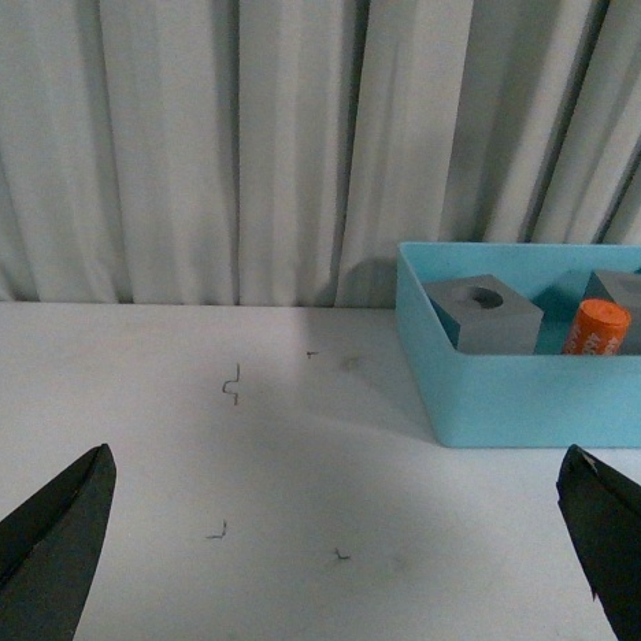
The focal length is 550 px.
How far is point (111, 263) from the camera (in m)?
0.665
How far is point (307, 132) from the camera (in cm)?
56.8
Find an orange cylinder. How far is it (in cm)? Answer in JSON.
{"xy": [600, 325], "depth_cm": 48.9}
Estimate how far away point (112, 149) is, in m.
0.586
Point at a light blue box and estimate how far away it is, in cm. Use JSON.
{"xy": [503, 411], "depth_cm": 45.5}
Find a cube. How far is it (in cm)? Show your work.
Location: (485, 318)
Opposite edges: (438, 315), (541, 315)
Apparent span = 541 - 438 = 103 px
Actual span ≈ 9.5 cm
Depth = focal length · actual span / apparent span = 550 · 9.5 / 103 = 50.7 cm
